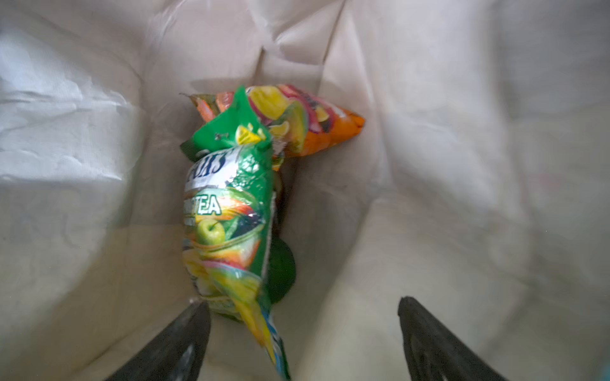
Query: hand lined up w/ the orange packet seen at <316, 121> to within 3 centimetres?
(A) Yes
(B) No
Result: B
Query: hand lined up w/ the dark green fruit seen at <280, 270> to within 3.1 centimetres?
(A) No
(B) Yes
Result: A
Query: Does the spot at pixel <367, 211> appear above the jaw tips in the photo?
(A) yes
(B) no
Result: A
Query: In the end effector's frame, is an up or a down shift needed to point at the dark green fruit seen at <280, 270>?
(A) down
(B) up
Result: A
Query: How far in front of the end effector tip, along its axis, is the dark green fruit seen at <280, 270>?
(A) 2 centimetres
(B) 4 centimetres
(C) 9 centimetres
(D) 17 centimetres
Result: C
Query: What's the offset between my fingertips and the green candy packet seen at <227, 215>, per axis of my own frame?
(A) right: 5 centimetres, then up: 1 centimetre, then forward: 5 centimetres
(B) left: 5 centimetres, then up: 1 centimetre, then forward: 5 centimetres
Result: B
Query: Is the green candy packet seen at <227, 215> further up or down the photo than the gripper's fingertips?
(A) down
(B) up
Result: B
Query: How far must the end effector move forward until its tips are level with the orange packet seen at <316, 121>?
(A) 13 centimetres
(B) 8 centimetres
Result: A
